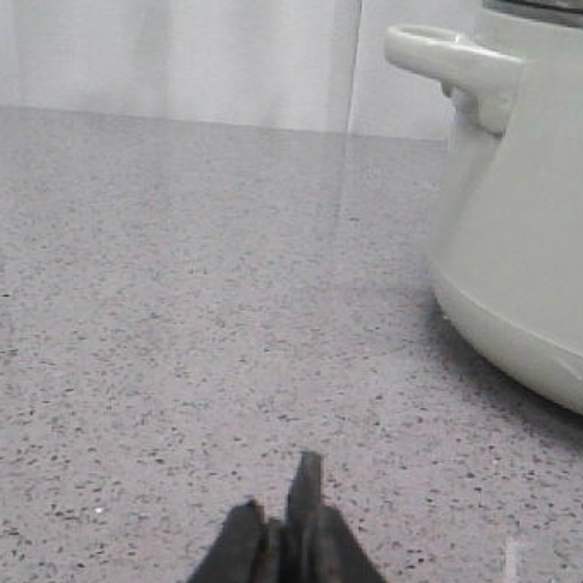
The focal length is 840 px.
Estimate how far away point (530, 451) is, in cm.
28.9
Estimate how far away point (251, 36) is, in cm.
72.5
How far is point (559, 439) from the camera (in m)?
0.299
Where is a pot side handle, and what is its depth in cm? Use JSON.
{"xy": [443, 55], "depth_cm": 28.2}
